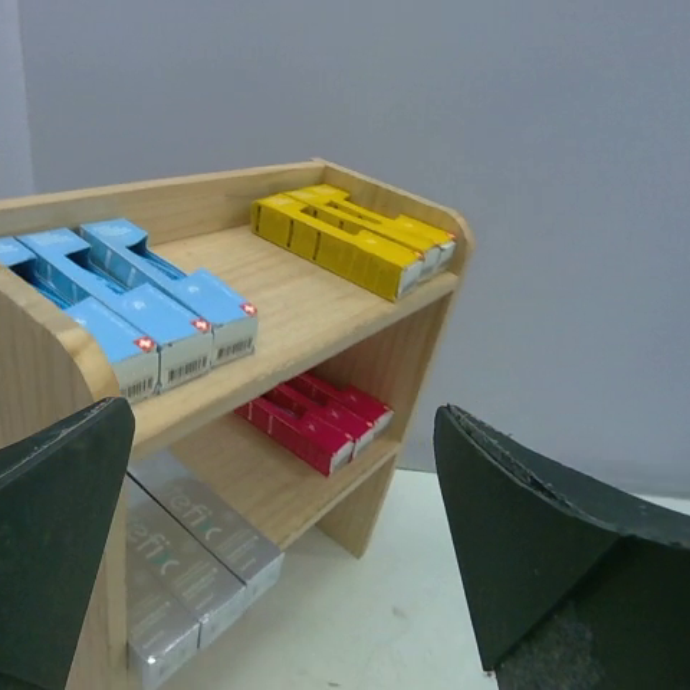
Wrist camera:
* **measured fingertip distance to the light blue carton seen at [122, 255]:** 0.262 meters.
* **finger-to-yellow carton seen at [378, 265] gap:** 0.327 meters.
